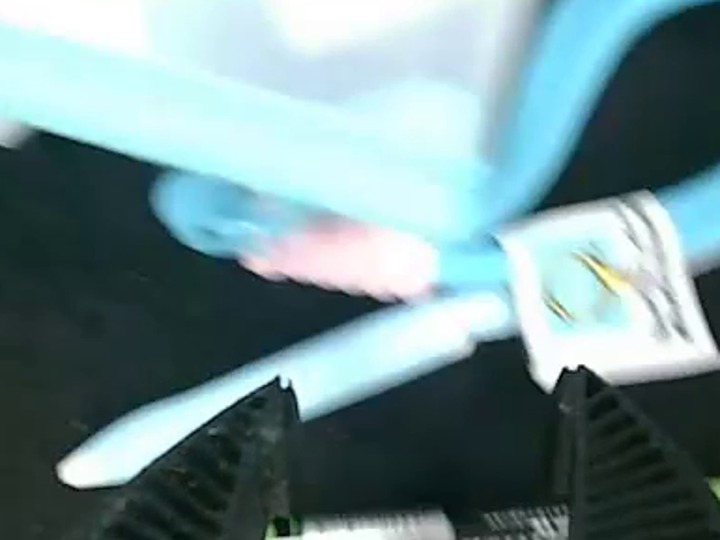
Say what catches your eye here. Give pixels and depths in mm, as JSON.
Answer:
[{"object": "green-tipped pen", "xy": [530, 525], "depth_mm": 179}, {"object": "light blue pen", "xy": [326, 363], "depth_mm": 160}]

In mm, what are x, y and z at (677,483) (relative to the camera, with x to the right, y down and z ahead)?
(39, 26, 102)

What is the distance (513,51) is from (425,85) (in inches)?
0.66

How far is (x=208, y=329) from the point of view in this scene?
0.517 ft

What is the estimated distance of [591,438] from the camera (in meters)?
0.112

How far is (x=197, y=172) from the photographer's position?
5.80 inches

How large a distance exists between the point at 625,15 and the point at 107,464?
0.399 feet

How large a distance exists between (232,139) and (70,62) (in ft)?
0.091

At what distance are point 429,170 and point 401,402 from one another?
4.7 centimetres

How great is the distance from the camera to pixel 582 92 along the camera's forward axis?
0.150 meters

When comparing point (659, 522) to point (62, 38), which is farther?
point (62, 38)

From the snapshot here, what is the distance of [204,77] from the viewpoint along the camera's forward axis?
143mm

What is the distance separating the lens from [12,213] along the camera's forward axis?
14.6cm

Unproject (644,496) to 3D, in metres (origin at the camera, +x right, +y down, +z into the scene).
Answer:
(0.034, 0.027, 0.101)

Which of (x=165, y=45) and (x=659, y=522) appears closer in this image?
(x=659, y=522)

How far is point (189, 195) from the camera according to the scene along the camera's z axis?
0.149 m

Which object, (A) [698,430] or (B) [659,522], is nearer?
(B) [659,522]

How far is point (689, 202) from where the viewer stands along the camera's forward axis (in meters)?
0.162
